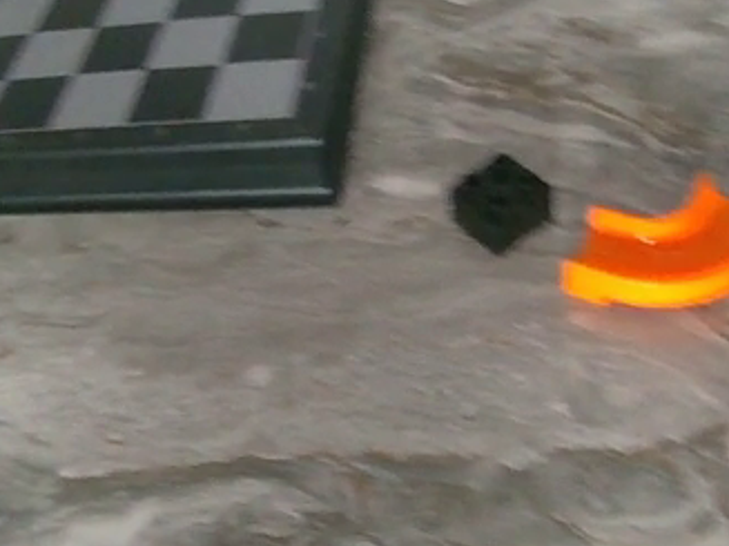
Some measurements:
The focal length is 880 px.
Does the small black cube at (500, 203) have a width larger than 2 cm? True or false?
true
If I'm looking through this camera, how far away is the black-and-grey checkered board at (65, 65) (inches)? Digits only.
17.8
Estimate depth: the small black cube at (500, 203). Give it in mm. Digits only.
360
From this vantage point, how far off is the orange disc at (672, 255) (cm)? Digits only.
32.6
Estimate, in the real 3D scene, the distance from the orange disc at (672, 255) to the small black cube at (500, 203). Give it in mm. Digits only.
69
